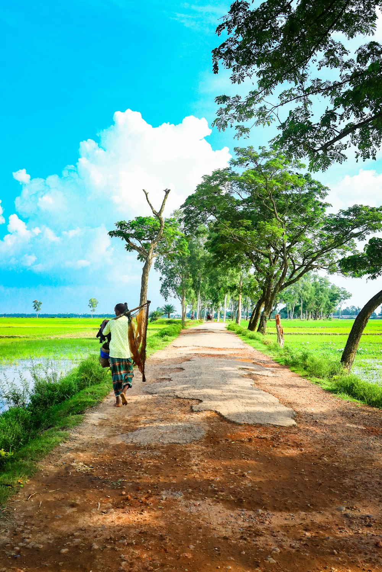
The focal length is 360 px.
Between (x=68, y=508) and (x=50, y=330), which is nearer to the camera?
(x=68, y=508)

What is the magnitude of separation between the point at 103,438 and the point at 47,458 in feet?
2.83

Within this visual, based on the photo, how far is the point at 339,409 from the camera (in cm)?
680

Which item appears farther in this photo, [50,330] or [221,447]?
[50,330]

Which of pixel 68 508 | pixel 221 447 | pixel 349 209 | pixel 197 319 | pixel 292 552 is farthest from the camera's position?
pixel 197 319

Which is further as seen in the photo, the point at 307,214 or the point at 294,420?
the point at 307,214

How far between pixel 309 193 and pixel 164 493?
64.4 ft

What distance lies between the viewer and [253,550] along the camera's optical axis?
260 centimetres

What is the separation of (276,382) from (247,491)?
18.7 feet

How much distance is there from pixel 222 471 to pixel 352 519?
131 centimetres

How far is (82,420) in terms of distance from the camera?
557 cm

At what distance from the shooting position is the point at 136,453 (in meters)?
4.34

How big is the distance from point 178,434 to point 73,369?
6880mm

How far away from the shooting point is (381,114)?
7.59m

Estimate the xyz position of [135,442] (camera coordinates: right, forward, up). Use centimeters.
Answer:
(-73, 471, -205)

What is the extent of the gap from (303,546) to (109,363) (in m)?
4.67

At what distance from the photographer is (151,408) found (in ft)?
20.5

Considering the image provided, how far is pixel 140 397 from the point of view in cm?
713

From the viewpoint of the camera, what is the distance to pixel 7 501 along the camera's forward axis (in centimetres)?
320

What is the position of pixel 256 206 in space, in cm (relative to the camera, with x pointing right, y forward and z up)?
(391, 2142, 473)

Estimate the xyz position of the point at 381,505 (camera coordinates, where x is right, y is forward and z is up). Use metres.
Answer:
(1.75, 3.31, -2.03)

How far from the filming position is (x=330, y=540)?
2768mm

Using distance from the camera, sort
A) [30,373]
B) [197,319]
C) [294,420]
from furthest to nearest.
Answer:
1. [197,319]
2. [30,373]
3. [294,420]
